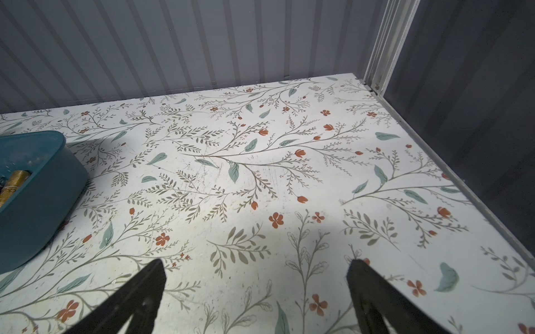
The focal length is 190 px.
1. How far must I translate sideways so my jaws align with the dark teal plastic storage box at (36, 209), in cm? Round it. Write numbers in words.
Twenty-four centimetres left.
2. gripper pushed 5 centimetres where it points... still short of the dark teal plastic storage box at (36, 209)? Return a boolean.
True
